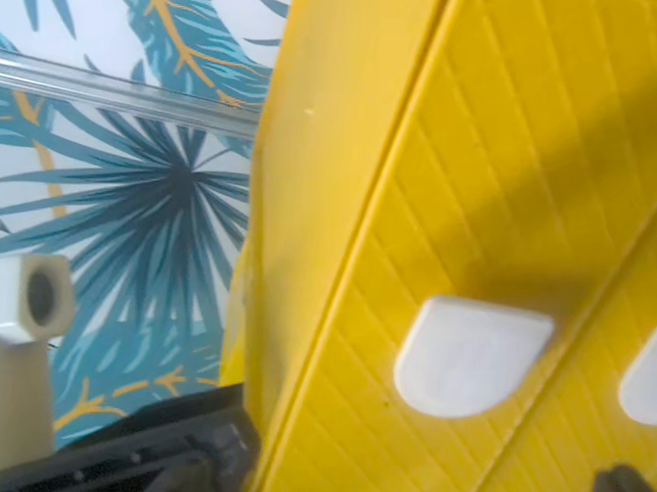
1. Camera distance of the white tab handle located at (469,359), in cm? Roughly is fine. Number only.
15
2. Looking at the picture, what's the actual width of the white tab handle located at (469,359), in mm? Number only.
34
